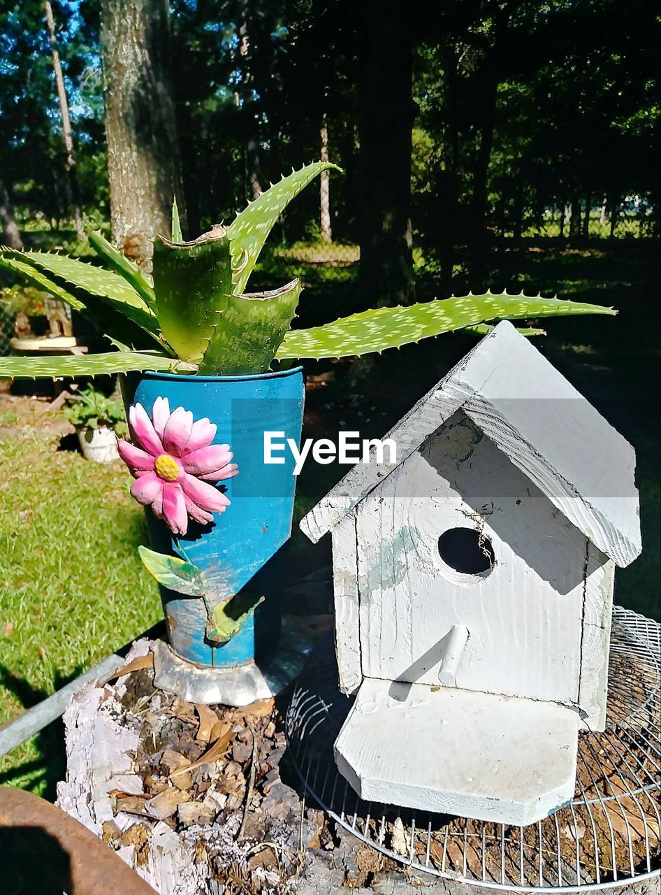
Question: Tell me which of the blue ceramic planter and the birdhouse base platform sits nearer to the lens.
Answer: the birdhouse base platform

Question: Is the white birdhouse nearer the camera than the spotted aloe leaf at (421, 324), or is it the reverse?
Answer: the white birdhouse

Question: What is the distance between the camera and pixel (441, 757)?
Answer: 43.9 centimeters

